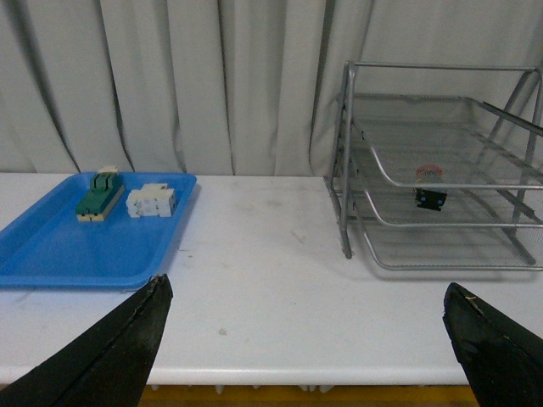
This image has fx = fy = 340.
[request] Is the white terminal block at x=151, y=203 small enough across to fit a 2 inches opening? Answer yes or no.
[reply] no
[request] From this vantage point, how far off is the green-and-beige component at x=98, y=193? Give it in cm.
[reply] 64.2 centimetres
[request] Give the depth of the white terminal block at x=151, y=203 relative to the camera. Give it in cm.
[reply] 61.1 centimetres
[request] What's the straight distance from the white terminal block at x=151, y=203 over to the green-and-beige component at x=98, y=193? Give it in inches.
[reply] 4.6 inches
